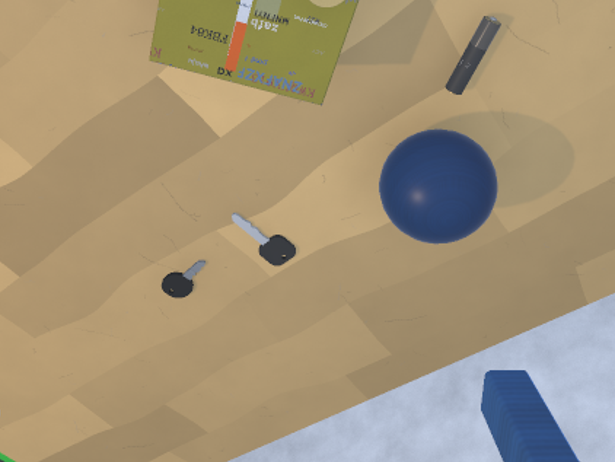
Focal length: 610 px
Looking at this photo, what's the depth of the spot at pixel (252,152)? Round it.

About 38 centimeters.

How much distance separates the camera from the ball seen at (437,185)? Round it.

I'd say 33 centimeters.

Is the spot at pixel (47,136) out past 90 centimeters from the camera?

no

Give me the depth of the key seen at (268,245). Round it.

Around 42 centimeters.

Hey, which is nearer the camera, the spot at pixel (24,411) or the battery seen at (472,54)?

The battery seen at (472,54) is in front.

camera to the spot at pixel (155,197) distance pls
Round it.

Maybe 40 centimeters.

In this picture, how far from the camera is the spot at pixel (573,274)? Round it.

45 centimeters from the camera.

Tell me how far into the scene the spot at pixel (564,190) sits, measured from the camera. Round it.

About 41 centimeters from the camera.

